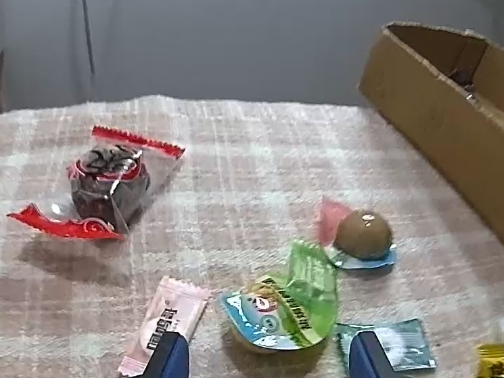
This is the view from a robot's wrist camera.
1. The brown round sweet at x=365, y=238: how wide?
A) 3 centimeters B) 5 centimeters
A
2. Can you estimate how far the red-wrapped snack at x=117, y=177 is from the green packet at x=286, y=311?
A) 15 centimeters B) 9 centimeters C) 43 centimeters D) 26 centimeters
B
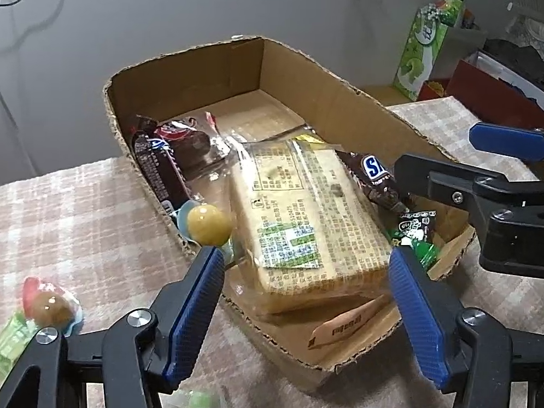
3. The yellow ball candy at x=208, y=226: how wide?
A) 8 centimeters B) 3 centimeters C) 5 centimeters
B
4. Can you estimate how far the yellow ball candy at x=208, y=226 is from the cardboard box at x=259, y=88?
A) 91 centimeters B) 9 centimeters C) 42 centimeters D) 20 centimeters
D
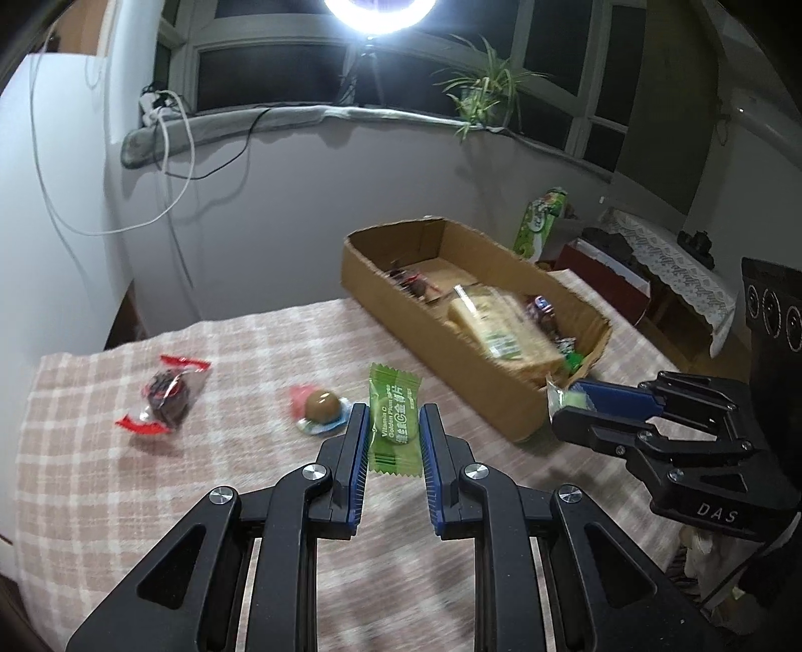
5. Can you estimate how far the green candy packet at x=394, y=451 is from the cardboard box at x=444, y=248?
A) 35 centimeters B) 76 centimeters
A
